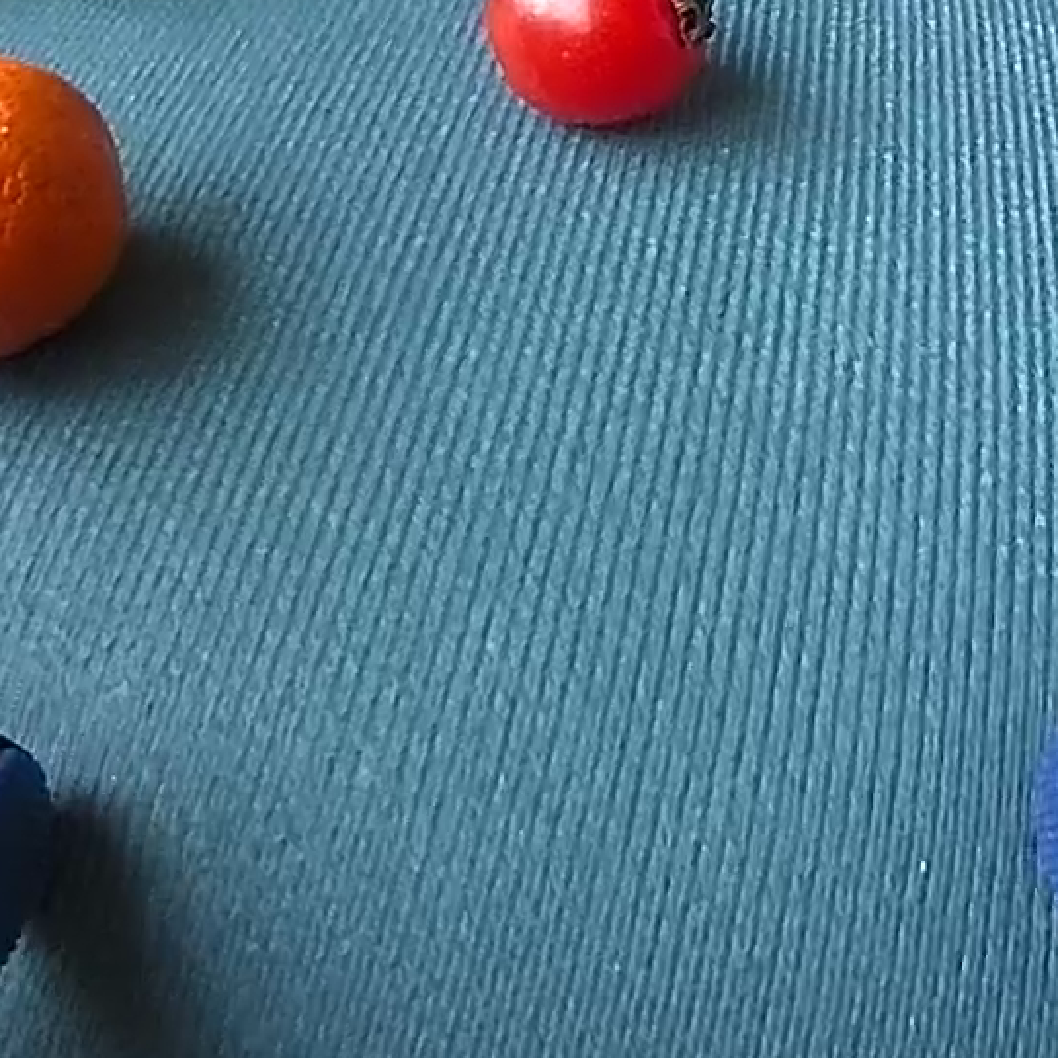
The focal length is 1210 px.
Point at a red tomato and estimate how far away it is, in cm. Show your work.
Position in the image: (598, 26)
Endpoints: (486, 43), (710, 13)
Apparent size = sqrt((710 - 486)^2 + (43 - 13)^2) = 226 px
True size: about 2.8 cm
Depth = focal length * true size / apparent size = 1210 * 2.8 / 226 = 15.0 cm
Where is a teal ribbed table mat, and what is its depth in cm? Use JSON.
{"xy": [555, 481], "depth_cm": 12.7}
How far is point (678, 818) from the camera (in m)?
0.105
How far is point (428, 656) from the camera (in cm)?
11.5
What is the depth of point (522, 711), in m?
0.111
